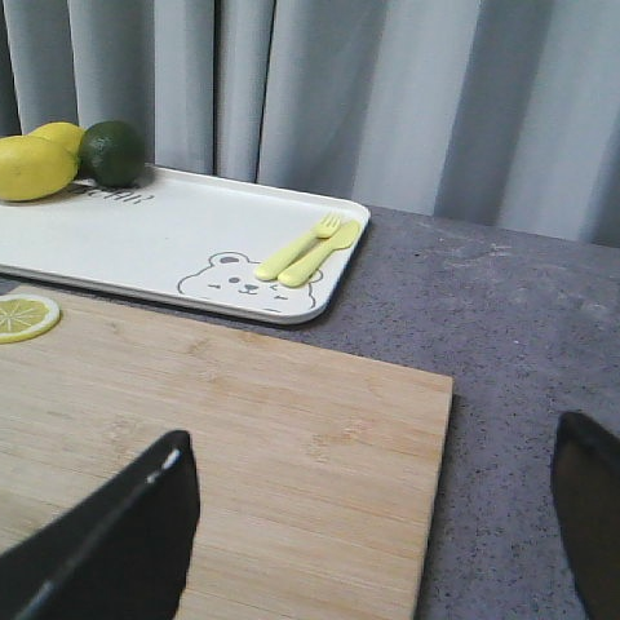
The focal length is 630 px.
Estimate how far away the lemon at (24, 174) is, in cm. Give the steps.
True span: about 6.2 cm
Endpoints: (24, 136), (24, 199)
Span in the image = 199 - 136 = 63 px
Distance = focal length * true span / span in the image = 630 * 6.2 / 63 = 62.0 cm
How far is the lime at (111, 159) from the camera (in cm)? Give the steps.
True span: about 6.9 cm
Endpoints: (111, 120), (111, 186)
Span in the image = 186 - 120 = 66 px
Distance = focal length * true span / span in the image = 630 * 6.9 / 66 = 65.9 cm
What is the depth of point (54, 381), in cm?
38.0
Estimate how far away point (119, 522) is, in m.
0.084
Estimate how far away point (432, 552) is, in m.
0.323
